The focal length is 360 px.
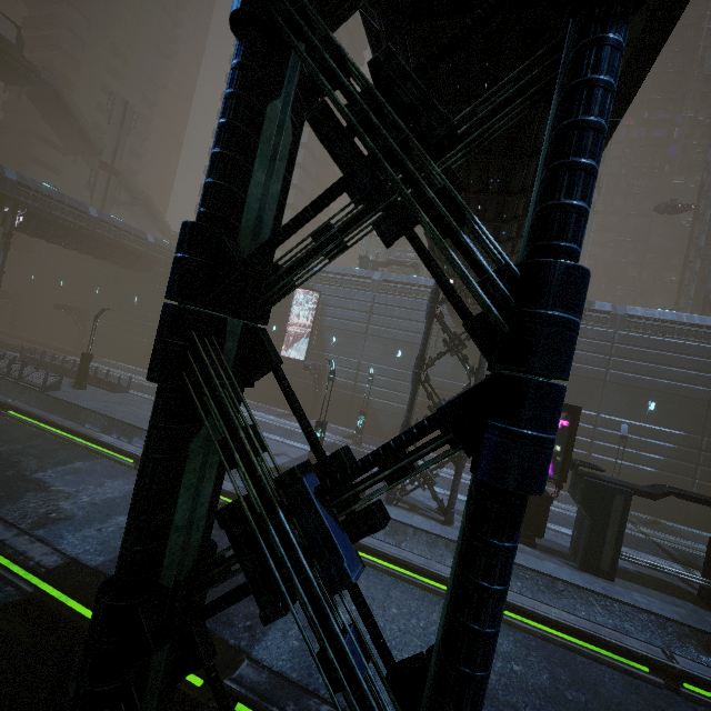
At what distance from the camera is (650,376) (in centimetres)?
2428

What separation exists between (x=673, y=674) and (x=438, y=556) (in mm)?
6868

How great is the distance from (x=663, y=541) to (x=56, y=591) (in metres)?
26.3

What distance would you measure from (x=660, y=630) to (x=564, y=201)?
15925 millimetres

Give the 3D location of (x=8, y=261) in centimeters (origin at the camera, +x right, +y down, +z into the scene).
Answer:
(-4517, -1221, 4625)

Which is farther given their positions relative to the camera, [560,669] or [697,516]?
[697,516]

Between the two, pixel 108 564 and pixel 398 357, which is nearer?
pixel 108 564

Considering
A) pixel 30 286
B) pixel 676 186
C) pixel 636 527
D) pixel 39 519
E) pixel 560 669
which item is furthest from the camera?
pixel 676 186

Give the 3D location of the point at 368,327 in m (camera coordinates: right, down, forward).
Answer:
(1.11, -2.45, 30.75)

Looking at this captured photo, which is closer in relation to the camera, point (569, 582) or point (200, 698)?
point (200, 698)

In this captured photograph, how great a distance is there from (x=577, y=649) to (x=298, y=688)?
346 inches

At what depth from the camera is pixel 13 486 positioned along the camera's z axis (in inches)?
498

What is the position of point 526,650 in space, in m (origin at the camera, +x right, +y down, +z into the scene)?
(4.86, 8.40, 10.12)

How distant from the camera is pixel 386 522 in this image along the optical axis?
304cm

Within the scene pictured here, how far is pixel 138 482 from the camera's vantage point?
285 cm

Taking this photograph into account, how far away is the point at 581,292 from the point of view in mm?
1976

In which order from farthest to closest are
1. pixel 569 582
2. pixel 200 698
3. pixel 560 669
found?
pixel 569 582 > pixel 560 669 > pixel 200 698

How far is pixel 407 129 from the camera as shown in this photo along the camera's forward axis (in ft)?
7.80

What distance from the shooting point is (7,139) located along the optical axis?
47000 mm

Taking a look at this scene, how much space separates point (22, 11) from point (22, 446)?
356ft

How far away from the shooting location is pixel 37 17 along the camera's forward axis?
48.8m

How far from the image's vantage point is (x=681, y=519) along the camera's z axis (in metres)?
23.3

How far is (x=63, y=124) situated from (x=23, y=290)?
2049 cm
